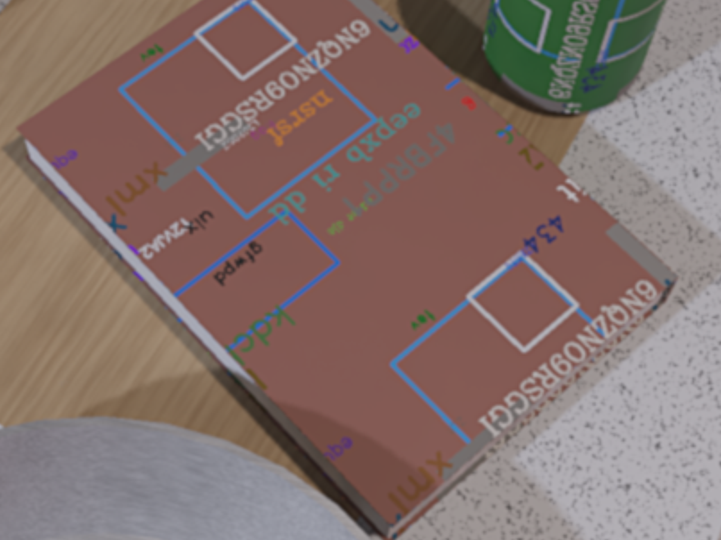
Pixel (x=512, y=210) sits 55 cm from the camera.
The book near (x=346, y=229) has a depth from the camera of 54 cm.
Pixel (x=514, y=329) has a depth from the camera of 52 cm.
